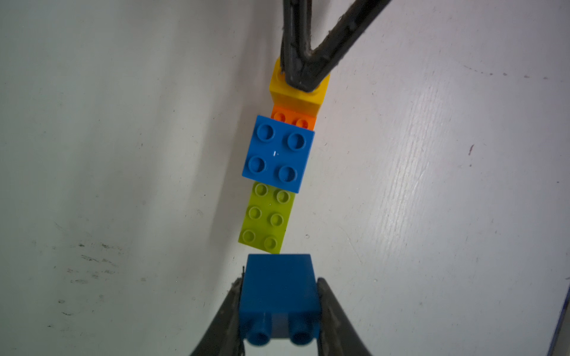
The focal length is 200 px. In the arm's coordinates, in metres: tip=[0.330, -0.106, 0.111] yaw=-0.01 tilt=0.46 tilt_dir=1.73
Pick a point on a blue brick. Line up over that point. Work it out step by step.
Blue brick: at (279, 296)
Going straight down, the gripper lands at: (281, 288)
Offset right in the picture ≈ 0.000 m
Offset up in the picture ≈ 0.007 m (measured in the arm's xy plane; from this camera angle, the point appears below the landing spot)
Picture right, in the arm's axes = (cos(yaw), sin(yaw)) = (cos(-0.01), sin(-0.01)) = (1.000, -0.010)
Picture up, in the arm's axes = (-sin(yaw), cos(yaw)) = (0.010, 1.000)
Move = offset right × picture right + offset up × picture up = 0.000 × (1.000, -0.010) + 0.007 × (0.010, 1.000) = (0.000, 0.007) m
Target = tip + move = (0.330, -0.106) + (0.000, 0.007) = (0.330, -0.099) m
Length of the move = √(0.000² + 0.007²) = 0.007 m
Lined up before moving (within 0.02 m)? 0.007 < 0.02, so yes
